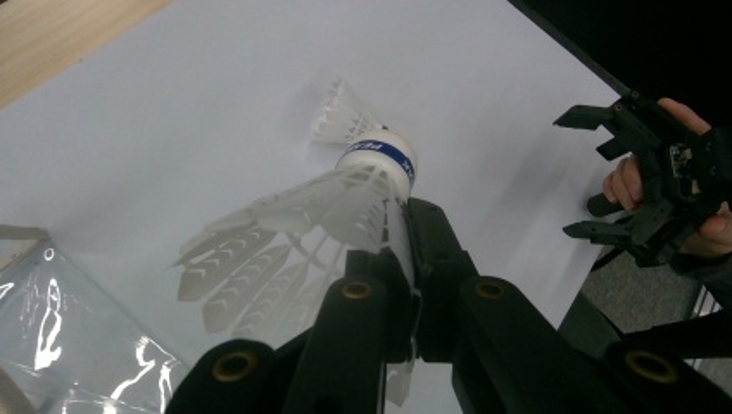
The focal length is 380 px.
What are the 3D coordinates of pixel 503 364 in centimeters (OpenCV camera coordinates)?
(2.0, 2.3, 5.4)

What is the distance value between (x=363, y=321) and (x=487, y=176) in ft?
1.174

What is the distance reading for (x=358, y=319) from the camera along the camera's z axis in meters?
0.065

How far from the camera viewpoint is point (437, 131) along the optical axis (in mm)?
395

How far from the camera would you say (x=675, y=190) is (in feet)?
0.946

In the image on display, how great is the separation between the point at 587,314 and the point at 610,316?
78.5cm

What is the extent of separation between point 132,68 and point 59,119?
0.075 metres

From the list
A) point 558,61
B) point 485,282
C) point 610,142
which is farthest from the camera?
point 558,61

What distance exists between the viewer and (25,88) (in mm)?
325

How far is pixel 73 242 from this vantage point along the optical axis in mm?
296

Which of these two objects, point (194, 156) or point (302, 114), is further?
point (302, 114)

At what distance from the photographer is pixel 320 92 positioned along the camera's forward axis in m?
0.377

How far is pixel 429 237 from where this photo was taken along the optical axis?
9.3 cm

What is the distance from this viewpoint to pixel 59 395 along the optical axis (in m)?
0.269

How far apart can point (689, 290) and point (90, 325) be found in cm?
160.6

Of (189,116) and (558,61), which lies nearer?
(189,116)

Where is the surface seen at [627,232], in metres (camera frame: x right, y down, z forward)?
(0.199, 0.019, 0.284)
